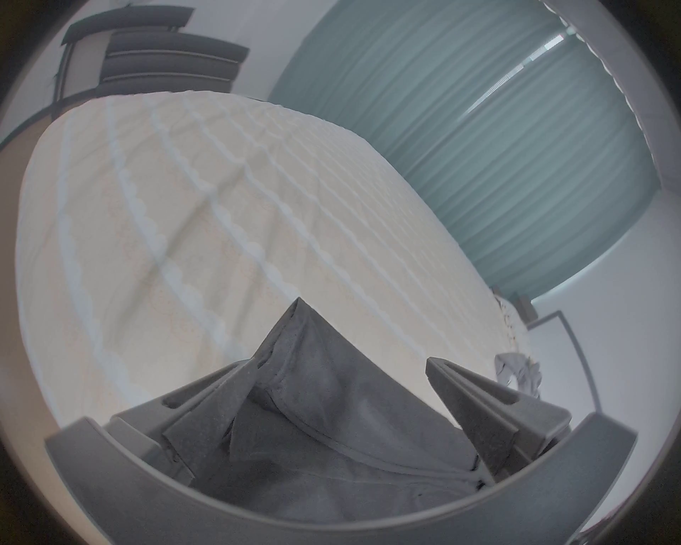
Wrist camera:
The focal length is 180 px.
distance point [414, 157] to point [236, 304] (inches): 63
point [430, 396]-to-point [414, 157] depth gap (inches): 41
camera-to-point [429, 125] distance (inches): 42
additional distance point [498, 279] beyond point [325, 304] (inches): 46
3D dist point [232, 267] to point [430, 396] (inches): 12
